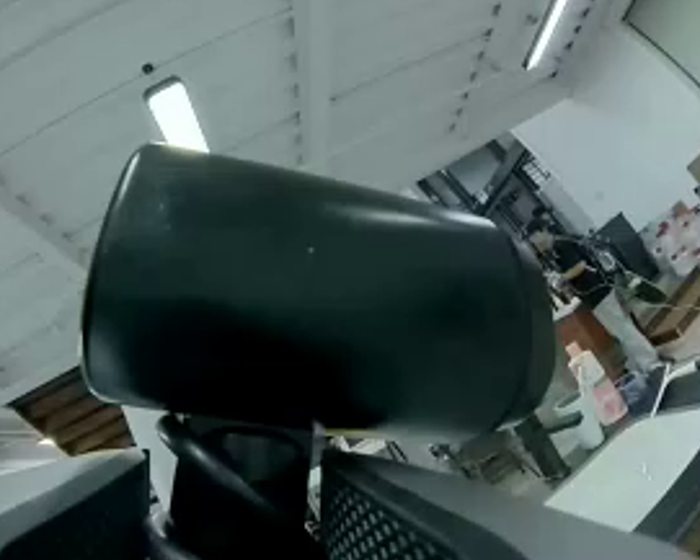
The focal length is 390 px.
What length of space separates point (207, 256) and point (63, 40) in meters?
1.886

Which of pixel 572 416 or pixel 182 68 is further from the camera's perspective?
pixel 182 68

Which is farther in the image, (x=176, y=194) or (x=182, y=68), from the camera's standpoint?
(x=182, y=68)

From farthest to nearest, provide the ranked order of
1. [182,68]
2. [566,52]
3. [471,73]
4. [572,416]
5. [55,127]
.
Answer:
[566,52]
[471,73]
[182,68]
[55,127]
[572,416]

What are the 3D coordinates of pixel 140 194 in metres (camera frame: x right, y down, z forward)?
(-0.051, -0.021, 0.085)

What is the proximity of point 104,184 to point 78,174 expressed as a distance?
19.6 centimetres

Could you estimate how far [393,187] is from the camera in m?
3.958

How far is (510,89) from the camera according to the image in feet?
13.205

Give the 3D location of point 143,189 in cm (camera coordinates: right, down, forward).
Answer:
(-5.0, -2.3, 8.5)

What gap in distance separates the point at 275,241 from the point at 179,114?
1.843 m

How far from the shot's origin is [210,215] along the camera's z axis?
0.089 m

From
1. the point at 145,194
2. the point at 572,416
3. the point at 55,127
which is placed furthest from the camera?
the point at 55,127

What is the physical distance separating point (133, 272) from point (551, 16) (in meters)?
3.706

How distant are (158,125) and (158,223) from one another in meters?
1.826

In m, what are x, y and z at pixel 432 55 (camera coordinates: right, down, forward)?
(0.719, -1.741, 2.901)

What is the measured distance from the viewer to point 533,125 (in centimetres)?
494.5

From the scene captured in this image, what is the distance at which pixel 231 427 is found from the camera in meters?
0.097

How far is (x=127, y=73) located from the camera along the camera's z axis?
1.537m

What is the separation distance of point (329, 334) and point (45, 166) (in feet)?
7.448

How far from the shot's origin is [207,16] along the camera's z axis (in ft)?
5.172

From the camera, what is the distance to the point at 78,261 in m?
2.181

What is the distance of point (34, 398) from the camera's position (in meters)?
3.315
